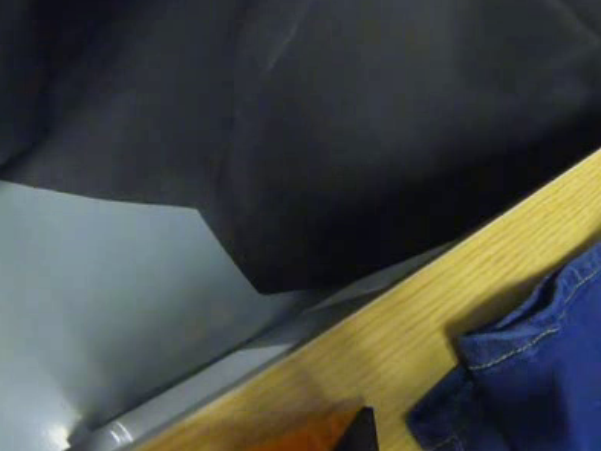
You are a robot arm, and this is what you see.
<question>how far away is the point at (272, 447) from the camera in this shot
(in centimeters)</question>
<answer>13 centimetres.</answer>
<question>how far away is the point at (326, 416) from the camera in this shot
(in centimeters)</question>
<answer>14 centimetres.</answer>
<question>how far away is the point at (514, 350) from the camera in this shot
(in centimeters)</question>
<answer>16 centimetres.</answer>
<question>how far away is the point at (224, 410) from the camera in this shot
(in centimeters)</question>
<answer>13 centimetres.</answer>
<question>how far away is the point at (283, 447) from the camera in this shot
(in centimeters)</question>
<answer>13 centimetres.</answer>
